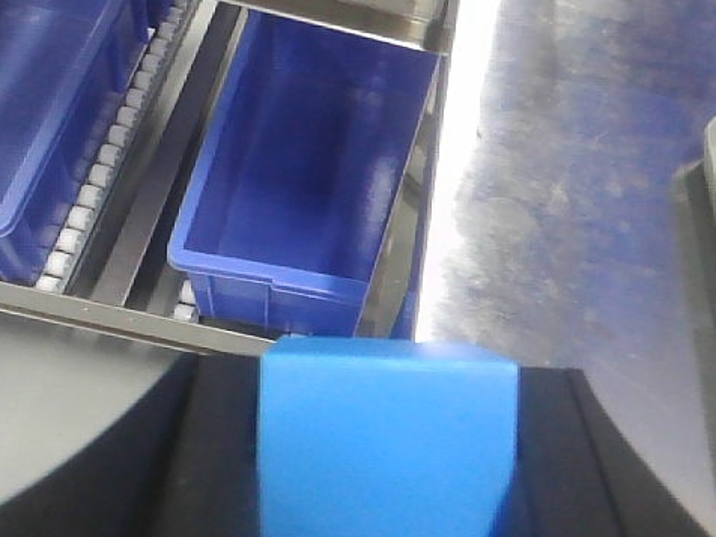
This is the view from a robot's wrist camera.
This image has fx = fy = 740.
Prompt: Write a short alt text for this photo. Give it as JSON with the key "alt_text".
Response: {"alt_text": "A robot wrist camera's view of blue bins on a metal roller rack beside a shiny metal surface, with a bright blue shape at the bottom edge."}

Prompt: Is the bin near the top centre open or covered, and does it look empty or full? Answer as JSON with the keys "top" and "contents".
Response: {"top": "open", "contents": "empty"}

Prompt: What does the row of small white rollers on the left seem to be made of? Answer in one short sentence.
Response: The white rollers seem to be made of plastic.

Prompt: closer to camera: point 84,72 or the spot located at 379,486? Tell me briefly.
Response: I'd say the spot located at 379,486.

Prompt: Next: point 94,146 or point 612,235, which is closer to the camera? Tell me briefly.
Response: It looks like point 612,235 is nearer.

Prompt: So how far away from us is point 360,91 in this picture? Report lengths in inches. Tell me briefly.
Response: Roughly 45.5 inches.

